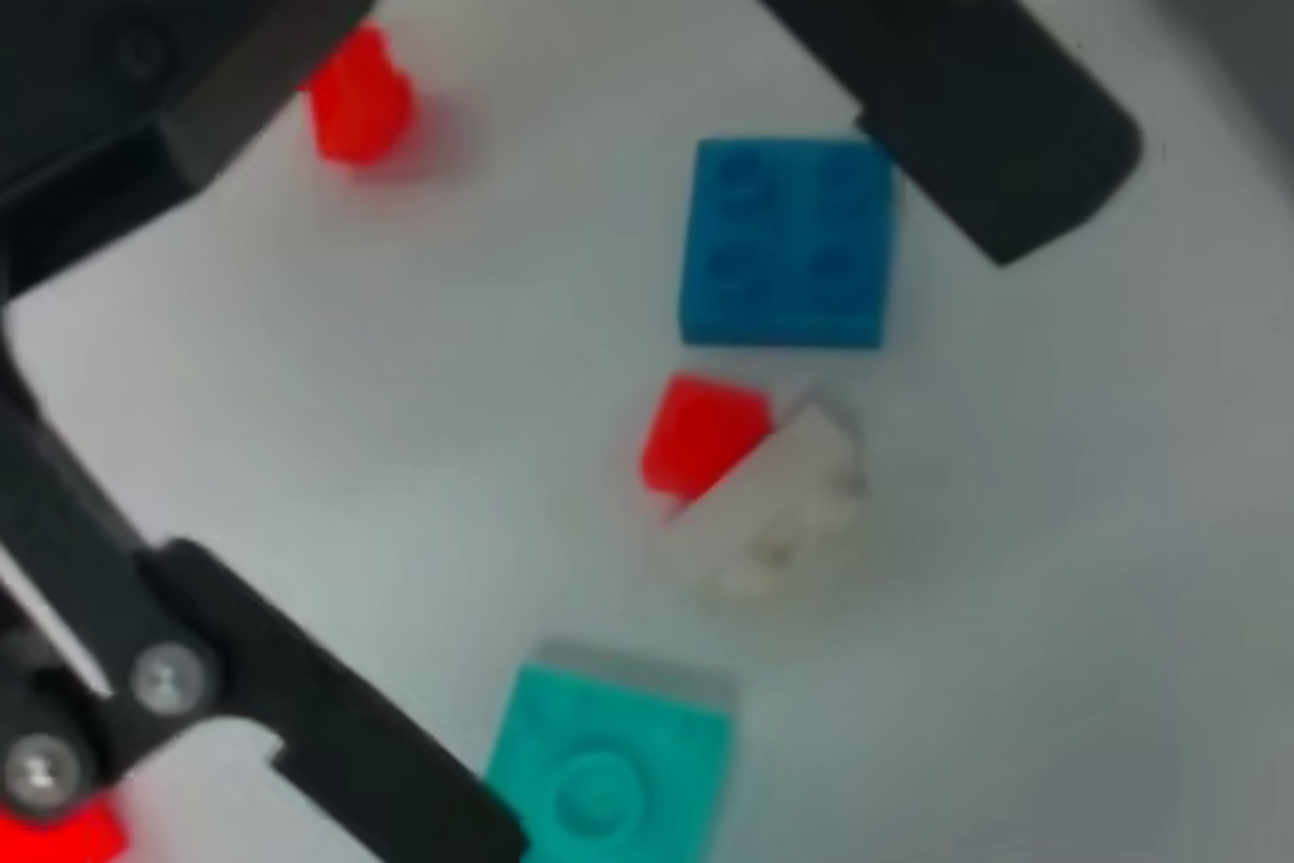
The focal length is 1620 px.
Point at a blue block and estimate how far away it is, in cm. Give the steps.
Pixel: (788, 250)
Opposite edges: (786, 343), (790, 139)
Apparent size = √((790 - 786)² + (343 - 139)²) = 204 px
Real size ≈ 3.3 cm
Distance from the camera = focal length · real size / apparent size = 1620 · 3.3 / 204 = 26.2 cm
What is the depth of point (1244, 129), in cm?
24.5
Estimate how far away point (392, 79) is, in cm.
26.6
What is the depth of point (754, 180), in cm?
25.0
